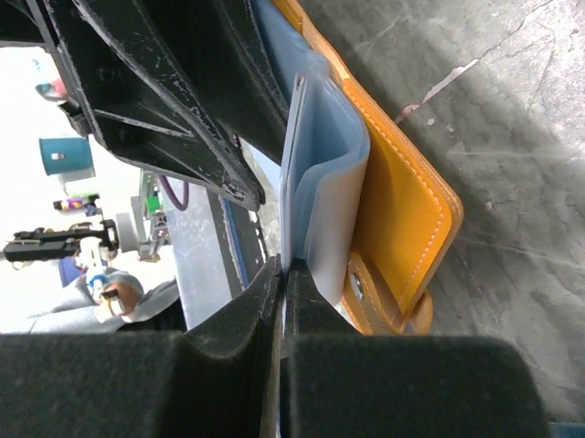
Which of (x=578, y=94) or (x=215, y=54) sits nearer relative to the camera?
(x=578, y=94)

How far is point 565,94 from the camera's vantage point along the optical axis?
0.318 ft

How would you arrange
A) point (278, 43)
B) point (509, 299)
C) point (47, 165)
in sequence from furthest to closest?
point (47, 165)
point (278, 43)
point (509, 299)

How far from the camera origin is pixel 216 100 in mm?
185

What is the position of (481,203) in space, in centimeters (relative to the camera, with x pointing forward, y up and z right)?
(12.5, 0.5, 6.0)

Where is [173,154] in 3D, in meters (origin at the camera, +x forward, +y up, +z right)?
(0.180, 0.029, -0.054)

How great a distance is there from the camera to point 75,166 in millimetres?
2580

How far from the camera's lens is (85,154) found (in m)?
2.588

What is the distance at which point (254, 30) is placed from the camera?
157 millimetres

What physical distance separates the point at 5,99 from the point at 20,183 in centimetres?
54.5

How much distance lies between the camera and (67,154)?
2.547 metres

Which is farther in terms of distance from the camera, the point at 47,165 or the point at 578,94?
the point at 47,165

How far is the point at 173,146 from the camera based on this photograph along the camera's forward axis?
0.178 m

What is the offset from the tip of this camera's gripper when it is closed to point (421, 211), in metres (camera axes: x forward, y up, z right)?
(-0.035, 0.020, 0.040)

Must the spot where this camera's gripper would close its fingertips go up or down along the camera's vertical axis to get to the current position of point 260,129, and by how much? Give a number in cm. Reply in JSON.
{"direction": "up", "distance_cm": 5.8}

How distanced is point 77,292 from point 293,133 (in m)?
1.200

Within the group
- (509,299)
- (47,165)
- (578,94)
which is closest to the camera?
(578,94)

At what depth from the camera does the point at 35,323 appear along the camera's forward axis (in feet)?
3.484

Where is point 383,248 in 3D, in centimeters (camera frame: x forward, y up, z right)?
(13.4, -1.0, 3.1)

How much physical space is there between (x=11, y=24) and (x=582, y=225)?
10.60 inches

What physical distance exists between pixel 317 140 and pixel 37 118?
303.9 centimetres

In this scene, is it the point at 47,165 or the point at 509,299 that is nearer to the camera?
the point at 509,299

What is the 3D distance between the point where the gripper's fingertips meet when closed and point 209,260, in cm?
35.6

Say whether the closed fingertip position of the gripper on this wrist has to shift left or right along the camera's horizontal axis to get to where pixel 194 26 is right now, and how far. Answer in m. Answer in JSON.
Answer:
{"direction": "left", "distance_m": 0.040}

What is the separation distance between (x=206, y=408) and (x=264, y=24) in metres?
0.150

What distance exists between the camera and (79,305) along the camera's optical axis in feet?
3.673

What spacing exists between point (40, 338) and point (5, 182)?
9.977 feet
